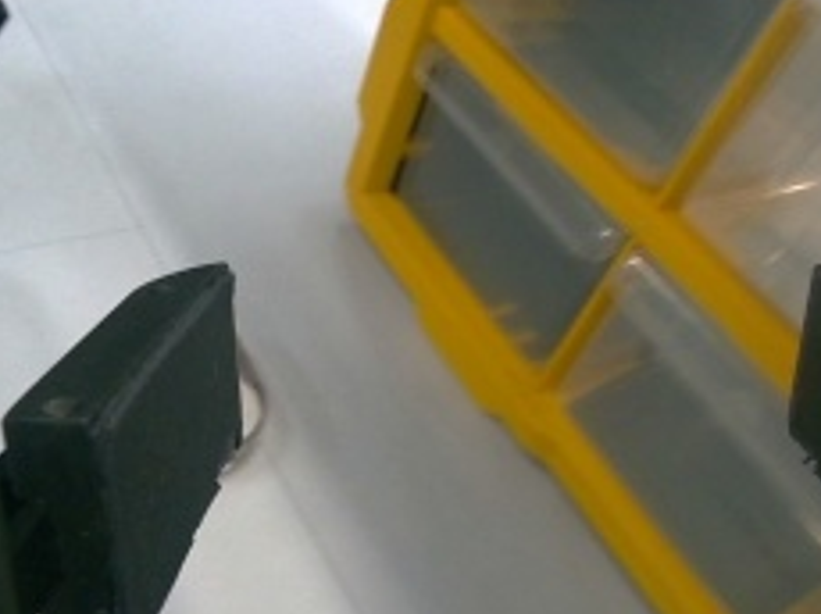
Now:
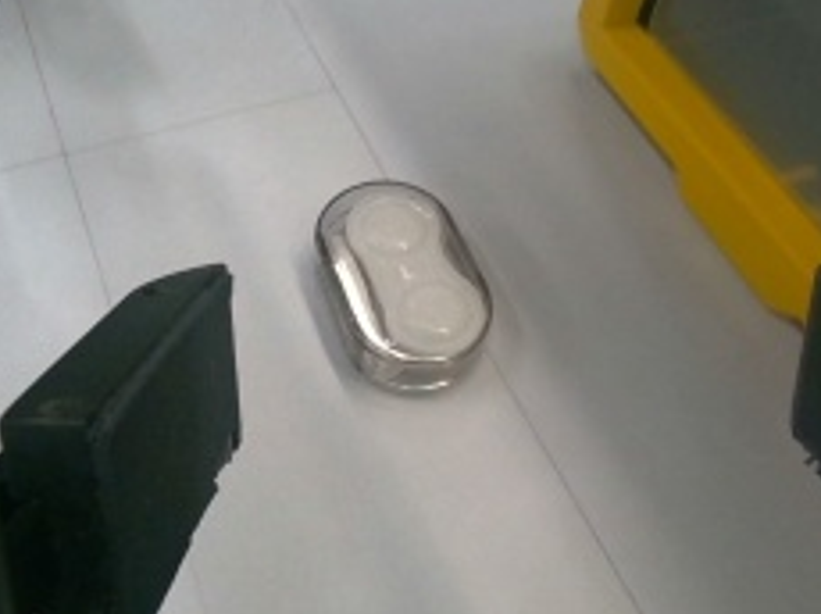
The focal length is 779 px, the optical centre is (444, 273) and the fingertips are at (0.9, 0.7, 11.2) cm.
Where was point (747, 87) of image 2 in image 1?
[465, 244]
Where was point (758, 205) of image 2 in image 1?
[473, 332]
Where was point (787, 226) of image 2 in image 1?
[492, 348]
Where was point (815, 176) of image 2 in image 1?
[513, 312]
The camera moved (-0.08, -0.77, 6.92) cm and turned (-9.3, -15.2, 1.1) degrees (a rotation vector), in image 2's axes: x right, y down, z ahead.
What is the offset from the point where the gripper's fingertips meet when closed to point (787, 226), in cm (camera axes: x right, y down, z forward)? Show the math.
In image 1: (492, 348)
Lens distortion: small
With the camera's turn undone = (492, 348) rotated by (9.3, 15.2, -1.1) degrees = (708, 218)
Parallax in x = 708 - 787 = -79 px
Pixels from centre = 708 - 444 = 264 px
Depth = (focal length * move right - pixels from centre * move ahead) / parallax = (779 * (-0.08) - 264 * 6.92) / (-79) = (-62.32 - 1826.88) / (-79) = -1889.2 / (-79) = 23.9 cm
Right of the camera = (x - centre x) * depth / focal length = (787 - 444) * 23.9 / 779 = 10.5 cm
Down from the camera = (y - centre y) * depth / focal length = (226 - 273) * 23.9 / 779 = -1.4 cm
Offset = (right, down, depth) - fingertips = (10.5, -1.4, 23.9) - (0.9, 0.7, 11.2) = (9.6, -2.1, 12.7) cm
Would closing now pinch that exact spot? no
